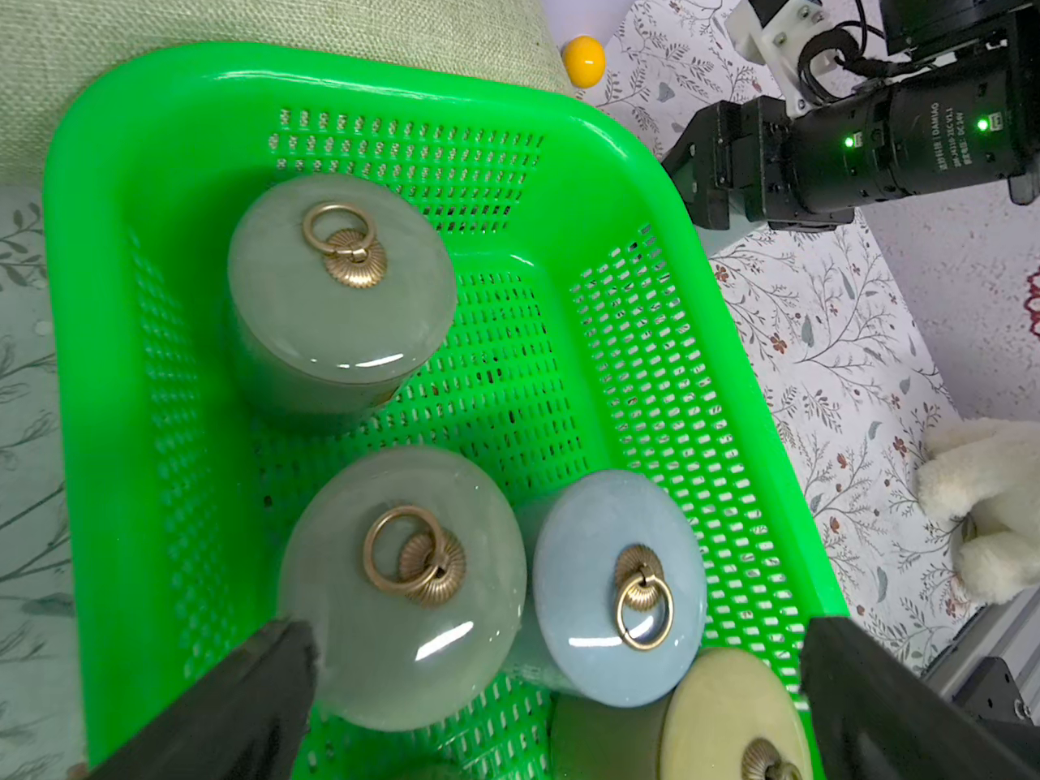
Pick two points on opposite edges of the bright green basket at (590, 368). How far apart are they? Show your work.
Physical size: about 25.8 cm
Edges: (63, 411), (740, 346)
Size in pixels = sqrt((740 - 63)^2 + (411 - 346)^2) = 680 px
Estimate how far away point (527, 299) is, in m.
0.34
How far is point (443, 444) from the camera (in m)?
0.28
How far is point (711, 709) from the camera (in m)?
0.21
